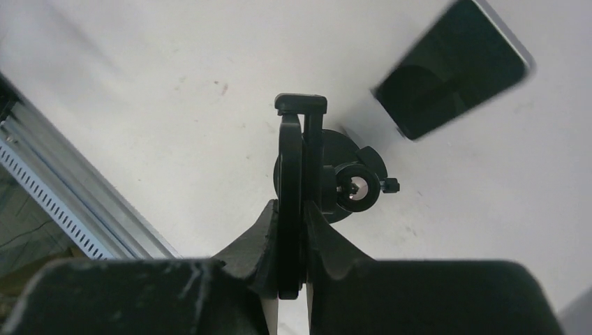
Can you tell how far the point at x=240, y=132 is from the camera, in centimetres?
41.2cm
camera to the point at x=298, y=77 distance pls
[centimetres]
38.8cm
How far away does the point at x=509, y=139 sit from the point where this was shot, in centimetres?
34.1cm
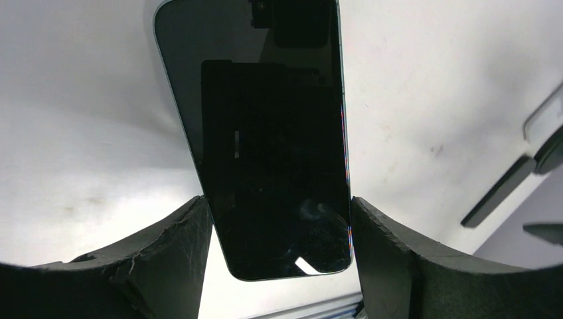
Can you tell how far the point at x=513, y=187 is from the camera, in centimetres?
47.9cm
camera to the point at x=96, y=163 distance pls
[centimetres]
13.6cm
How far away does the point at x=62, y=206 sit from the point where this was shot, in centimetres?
14.0cm
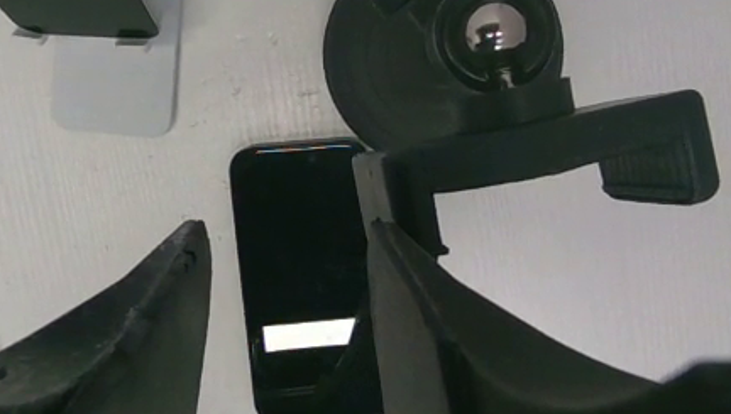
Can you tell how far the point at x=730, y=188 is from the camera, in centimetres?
36.1cm
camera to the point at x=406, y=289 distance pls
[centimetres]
10.5cm
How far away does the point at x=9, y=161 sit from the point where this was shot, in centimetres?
37.9cm
